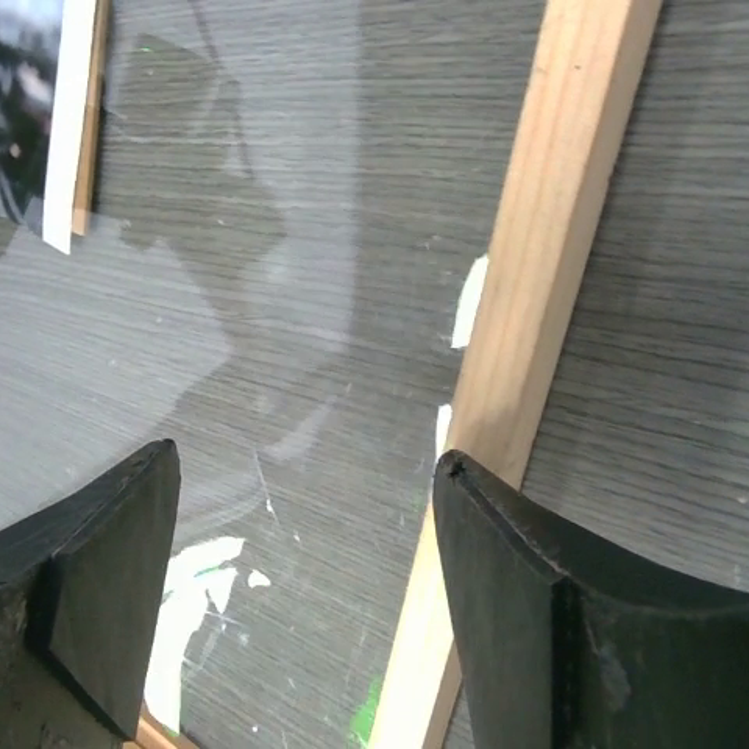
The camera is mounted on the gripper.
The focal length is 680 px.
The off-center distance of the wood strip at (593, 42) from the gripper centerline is 5.6 cm to the right.
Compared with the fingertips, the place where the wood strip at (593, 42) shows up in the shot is higher.
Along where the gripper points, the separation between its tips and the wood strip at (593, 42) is 5.0 cm.
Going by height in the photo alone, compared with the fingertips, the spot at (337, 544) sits lower.
